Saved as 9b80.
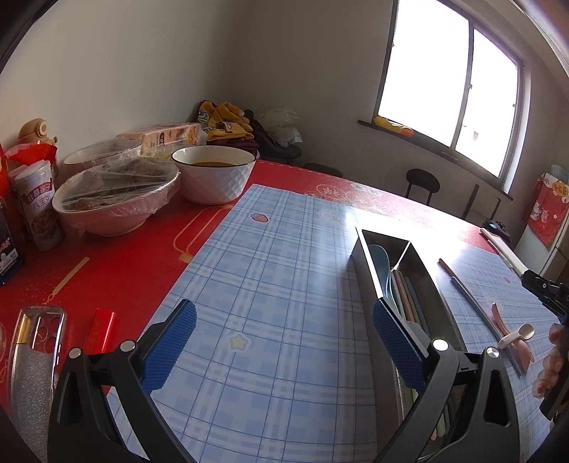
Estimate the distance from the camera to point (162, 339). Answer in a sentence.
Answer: I'd estimate 7.0 cm.
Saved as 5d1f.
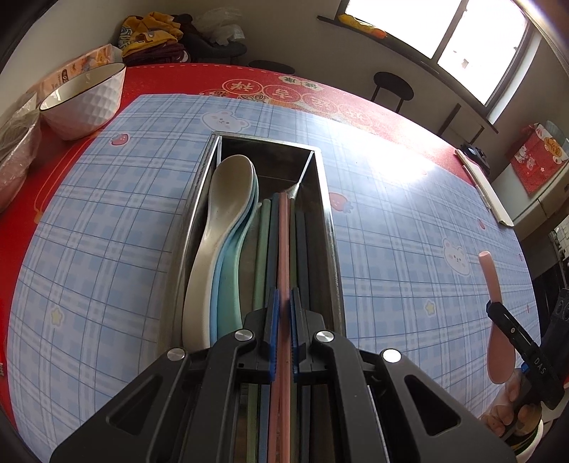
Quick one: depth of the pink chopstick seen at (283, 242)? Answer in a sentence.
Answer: The camera is 15.7 cm from the pink chopstick seen at (283, 242).
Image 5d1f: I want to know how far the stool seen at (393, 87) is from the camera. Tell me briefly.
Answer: About 87.0 cm.
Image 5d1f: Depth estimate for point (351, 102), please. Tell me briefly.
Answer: 40.1 cm.
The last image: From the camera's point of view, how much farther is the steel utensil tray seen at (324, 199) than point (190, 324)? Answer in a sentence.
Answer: The steel utensil tray seen at (324, 199) is farther by 5.1 cm.
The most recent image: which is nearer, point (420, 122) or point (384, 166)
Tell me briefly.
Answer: Point (384, 166), I think.
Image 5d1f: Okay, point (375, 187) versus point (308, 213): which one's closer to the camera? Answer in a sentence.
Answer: Point (308, 213) is the nearer one.
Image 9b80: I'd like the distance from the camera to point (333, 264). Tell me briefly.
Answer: Depth: 27.5 cm.
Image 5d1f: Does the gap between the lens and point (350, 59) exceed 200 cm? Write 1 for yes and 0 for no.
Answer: 0
